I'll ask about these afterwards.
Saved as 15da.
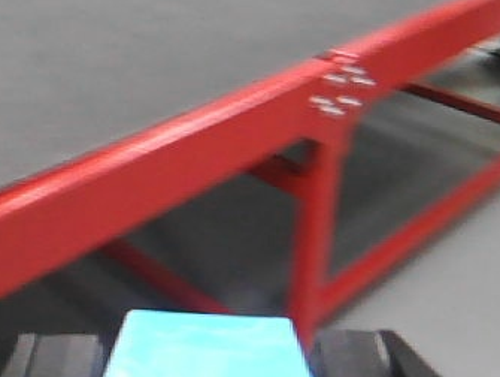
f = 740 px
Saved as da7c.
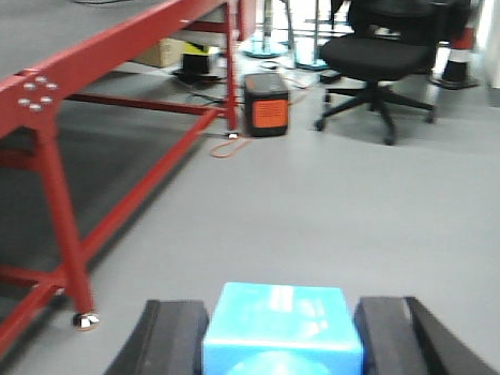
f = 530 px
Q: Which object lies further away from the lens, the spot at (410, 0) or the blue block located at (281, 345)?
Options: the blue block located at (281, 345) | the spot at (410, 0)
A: the spot at (410, 0)
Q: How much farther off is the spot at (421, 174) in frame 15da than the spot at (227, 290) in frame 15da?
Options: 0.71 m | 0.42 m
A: 0.71 m
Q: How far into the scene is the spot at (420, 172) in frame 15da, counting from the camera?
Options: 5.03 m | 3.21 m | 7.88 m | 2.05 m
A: 3.21 m
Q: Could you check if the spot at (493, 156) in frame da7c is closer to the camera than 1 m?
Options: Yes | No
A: No
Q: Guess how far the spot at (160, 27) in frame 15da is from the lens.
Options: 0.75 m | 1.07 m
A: 1.07 m
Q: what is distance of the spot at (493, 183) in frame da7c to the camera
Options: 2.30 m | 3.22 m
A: 2.30 m
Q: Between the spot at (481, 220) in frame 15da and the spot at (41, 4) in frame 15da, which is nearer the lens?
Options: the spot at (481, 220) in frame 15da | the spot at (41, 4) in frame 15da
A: the spot at (41, 4) in frame 15da
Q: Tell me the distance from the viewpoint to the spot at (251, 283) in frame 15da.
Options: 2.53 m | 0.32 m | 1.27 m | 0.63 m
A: 2.53 m
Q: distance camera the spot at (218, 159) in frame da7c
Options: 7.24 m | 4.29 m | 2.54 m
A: 2.54 m
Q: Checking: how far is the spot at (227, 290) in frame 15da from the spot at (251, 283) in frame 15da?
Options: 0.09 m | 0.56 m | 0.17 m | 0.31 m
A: 0.09 m
